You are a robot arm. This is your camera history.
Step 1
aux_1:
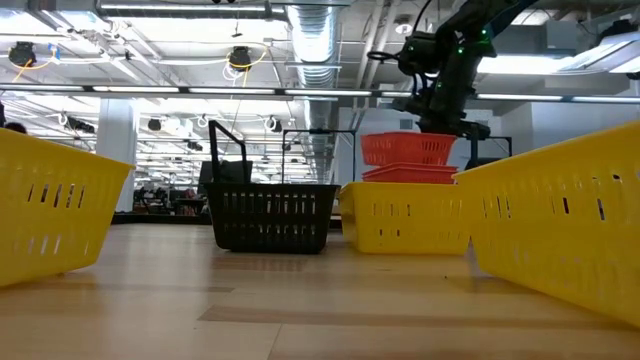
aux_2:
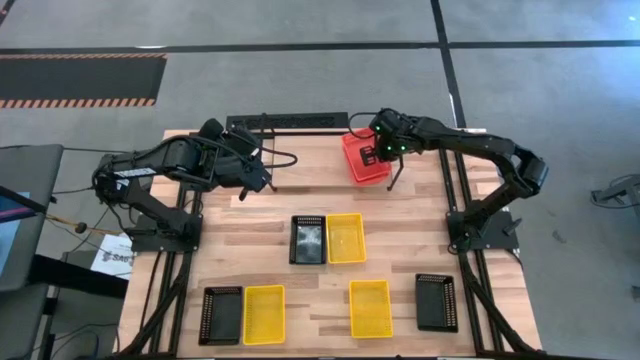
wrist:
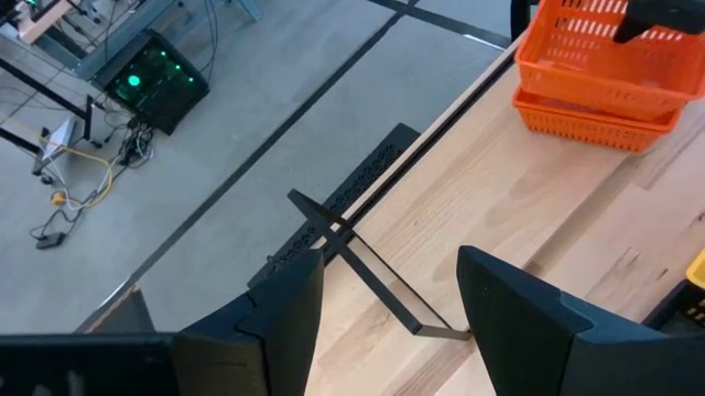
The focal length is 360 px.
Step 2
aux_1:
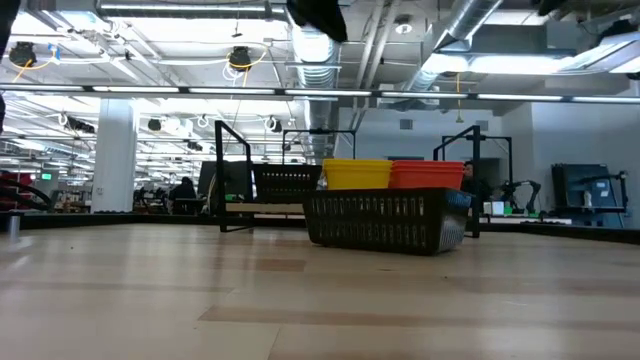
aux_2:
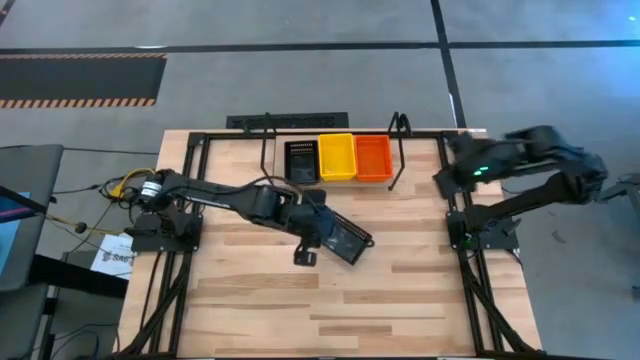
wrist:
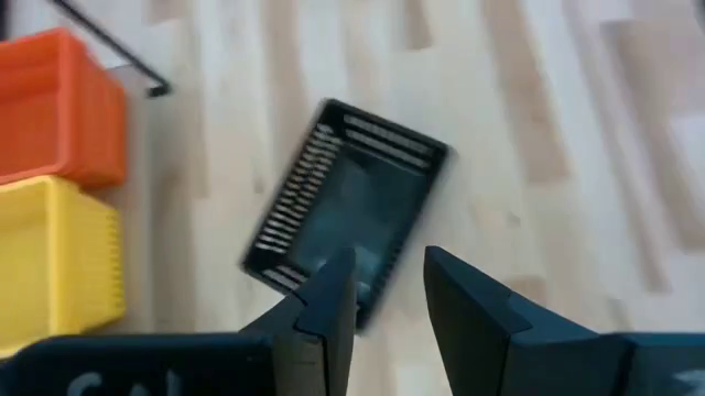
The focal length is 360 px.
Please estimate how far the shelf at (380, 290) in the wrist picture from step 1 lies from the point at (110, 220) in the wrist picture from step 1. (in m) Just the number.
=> 2.71
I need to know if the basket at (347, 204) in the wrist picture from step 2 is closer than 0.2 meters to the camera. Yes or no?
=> No
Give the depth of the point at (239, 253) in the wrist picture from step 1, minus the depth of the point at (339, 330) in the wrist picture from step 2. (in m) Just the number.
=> 1.72
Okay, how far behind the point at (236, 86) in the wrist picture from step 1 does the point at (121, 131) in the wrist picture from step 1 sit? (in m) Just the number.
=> 0.38
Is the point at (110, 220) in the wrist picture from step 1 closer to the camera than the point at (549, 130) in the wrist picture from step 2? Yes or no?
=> No
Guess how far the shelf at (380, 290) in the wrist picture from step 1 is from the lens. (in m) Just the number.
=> 0.31
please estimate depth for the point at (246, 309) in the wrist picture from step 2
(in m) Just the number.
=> 0.33
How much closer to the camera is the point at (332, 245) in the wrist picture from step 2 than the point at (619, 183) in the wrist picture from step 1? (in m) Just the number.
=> 0.11
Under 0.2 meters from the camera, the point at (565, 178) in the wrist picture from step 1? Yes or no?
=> No
